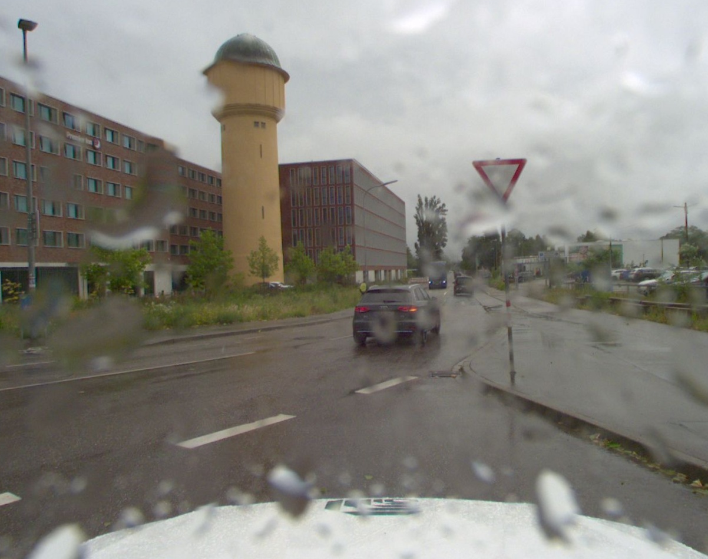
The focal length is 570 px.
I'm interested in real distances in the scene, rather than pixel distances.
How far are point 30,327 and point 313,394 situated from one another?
39.3 ft

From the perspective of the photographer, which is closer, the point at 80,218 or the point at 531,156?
the point at 531,156

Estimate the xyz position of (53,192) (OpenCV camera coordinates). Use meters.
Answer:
(-29.23, -8.30, 56.13)

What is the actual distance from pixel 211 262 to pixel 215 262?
1.03 ft

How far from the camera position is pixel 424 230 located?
29.1 ft

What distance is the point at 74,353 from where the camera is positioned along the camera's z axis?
16847mm

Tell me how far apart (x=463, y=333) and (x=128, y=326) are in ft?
42.7

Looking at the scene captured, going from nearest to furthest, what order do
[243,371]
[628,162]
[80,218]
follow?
1. [628,162]
2. [243,371]
3. [80,218]

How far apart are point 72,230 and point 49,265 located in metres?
4.85

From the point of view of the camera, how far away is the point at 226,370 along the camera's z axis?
32.3ft

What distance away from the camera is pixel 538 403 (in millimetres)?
6448

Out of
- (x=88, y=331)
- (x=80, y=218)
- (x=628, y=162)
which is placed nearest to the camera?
(x=628, y=162)

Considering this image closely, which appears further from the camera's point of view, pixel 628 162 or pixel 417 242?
pixel 417 242

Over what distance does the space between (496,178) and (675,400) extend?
13.5 ft

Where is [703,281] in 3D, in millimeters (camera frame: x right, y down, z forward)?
(14690, 67, 23760)

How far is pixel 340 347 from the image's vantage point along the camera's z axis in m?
12.7

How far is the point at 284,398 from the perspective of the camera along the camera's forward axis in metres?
7.38

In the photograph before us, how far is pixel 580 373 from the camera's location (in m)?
8.08

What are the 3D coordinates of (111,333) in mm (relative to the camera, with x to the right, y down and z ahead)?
(-7472, 1648, 17689)

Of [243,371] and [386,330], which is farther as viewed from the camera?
[386,330]

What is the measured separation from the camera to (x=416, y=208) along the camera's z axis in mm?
8859

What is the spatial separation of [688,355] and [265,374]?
6660 millimetres

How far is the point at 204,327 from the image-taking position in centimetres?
2022
